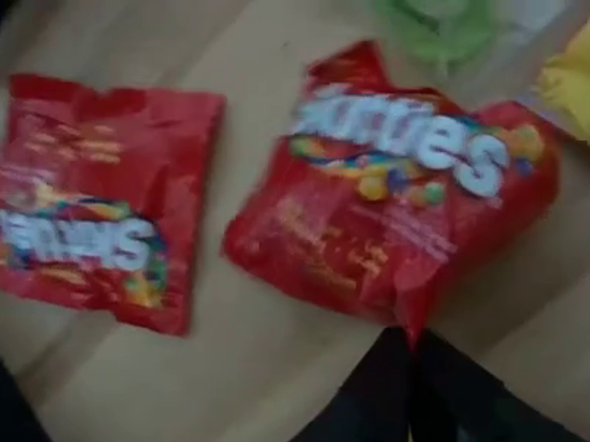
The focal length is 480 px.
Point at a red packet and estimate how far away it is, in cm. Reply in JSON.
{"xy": [84, 202], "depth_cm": 13.4}
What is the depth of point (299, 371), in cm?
12.6
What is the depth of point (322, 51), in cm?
12.5
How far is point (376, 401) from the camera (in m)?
0.070
